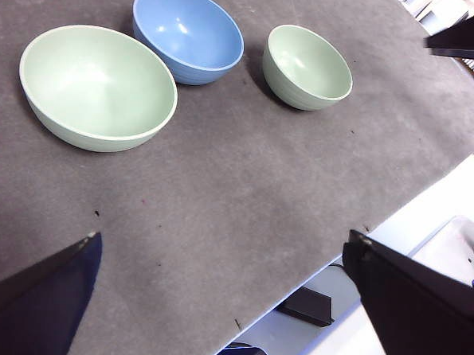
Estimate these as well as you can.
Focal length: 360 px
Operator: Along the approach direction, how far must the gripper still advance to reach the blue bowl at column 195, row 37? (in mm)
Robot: 409mm from the fingertips.
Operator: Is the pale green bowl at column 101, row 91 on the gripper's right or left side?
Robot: The pale green bowl at column 101, row 91? left.
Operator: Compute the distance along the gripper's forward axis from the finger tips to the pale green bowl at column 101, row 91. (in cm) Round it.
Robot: That'd be 28cm.
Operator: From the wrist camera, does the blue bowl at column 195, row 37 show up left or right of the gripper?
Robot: I'm going with left.
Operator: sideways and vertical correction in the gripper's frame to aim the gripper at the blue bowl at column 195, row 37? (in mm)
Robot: It's 40mm to the left and 70mm up in the gripper's frame.
